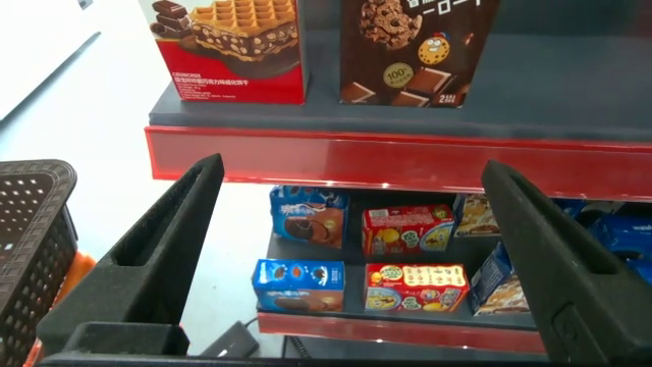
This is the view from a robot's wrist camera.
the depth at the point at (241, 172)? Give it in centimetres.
The camera is 26 centimetres from the point at (241, 172).
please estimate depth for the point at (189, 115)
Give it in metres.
Close to 0.25 metres.
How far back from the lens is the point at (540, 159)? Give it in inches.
It's 9 inches away.
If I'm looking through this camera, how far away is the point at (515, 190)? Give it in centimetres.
It's roughly 11 centimetres from the lens.
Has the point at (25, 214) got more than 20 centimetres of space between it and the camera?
yes
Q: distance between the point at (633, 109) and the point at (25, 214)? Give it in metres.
My estimate is 0.53 metres.
